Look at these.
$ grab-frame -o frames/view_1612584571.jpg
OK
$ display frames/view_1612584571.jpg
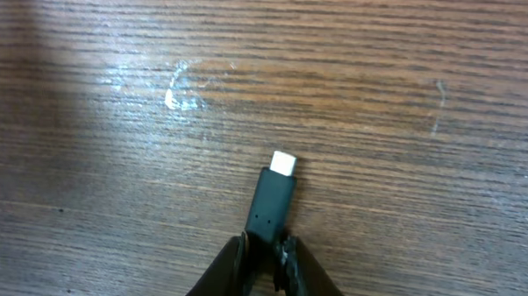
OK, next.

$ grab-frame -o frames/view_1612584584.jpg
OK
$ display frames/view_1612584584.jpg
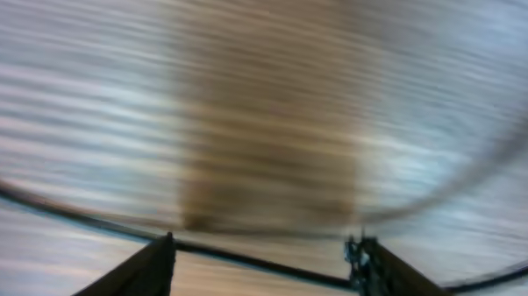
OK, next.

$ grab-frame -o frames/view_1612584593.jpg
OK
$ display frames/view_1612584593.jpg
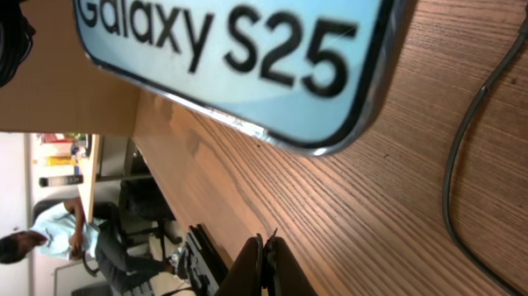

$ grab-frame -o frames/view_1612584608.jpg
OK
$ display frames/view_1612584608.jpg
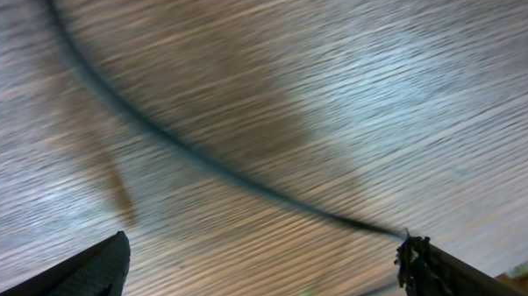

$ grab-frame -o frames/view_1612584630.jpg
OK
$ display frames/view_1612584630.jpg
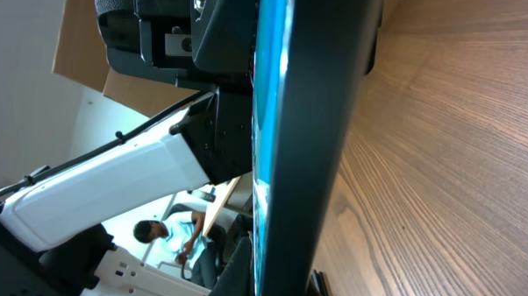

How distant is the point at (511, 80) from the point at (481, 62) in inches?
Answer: 2.6 in
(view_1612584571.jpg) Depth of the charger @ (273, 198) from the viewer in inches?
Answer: 3.7 in
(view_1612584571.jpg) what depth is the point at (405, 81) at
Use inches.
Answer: 3.6 in
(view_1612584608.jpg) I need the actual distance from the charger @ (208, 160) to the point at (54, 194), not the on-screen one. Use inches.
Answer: 1.9 in
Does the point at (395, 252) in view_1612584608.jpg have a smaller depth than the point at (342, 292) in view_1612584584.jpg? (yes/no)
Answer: No
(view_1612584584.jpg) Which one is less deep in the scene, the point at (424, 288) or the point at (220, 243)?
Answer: The point at (424, 288)
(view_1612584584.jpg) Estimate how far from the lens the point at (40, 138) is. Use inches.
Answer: 3.1 in
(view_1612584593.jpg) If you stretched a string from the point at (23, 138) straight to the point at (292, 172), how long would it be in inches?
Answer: 93.4 in
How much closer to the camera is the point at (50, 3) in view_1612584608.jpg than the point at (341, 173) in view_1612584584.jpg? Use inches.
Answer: 0.9 in
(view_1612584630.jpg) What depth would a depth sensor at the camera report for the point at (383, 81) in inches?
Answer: 24.5 in
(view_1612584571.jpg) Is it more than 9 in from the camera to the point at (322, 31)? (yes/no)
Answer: No
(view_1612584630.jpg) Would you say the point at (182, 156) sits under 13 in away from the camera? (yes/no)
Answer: Yes
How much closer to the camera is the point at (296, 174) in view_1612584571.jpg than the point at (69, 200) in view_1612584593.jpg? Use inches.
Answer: 82.0 in
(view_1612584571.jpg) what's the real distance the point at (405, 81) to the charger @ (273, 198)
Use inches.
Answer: 2.3 in
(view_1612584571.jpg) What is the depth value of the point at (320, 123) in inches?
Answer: 3.7 in
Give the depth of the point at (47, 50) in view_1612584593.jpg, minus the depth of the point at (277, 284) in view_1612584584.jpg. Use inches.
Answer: 16.8 in
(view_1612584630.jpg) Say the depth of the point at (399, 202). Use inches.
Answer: 17.1 in
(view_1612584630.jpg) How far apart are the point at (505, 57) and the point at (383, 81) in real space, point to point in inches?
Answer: 10.2 in
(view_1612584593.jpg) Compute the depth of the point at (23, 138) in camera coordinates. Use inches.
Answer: 77.2 in
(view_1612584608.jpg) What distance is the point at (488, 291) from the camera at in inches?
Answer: 2.4 in
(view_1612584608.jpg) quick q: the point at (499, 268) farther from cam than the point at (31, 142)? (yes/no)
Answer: Yes
